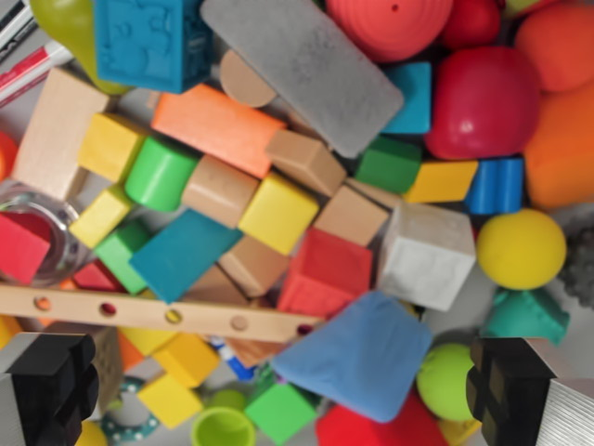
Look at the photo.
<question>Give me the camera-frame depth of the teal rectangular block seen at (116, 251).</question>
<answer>Roughly 35.0 cm from the viewpoint.</answer>
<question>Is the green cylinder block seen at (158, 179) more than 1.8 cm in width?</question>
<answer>Yep.</answer>
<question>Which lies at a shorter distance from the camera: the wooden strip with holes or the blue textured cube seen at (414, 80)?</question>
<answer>The blue textured cube is closest.</answer>
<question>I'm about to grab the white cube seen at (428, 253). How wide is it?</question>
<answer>Roughly 6.7 cm.</answer>
